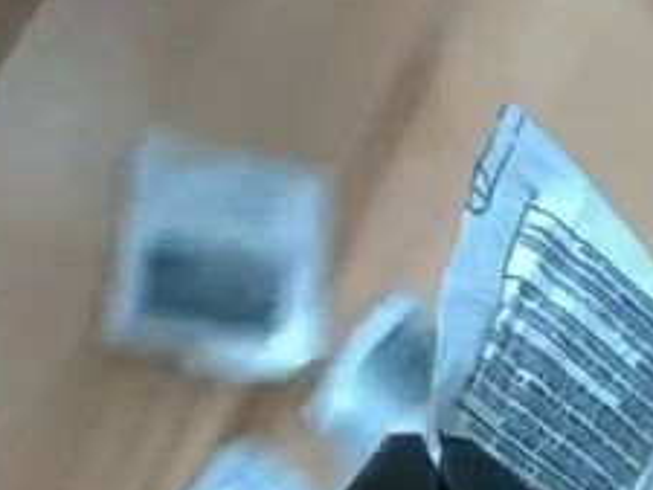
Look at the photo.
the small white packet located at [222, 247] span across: 5.3 centimetres.
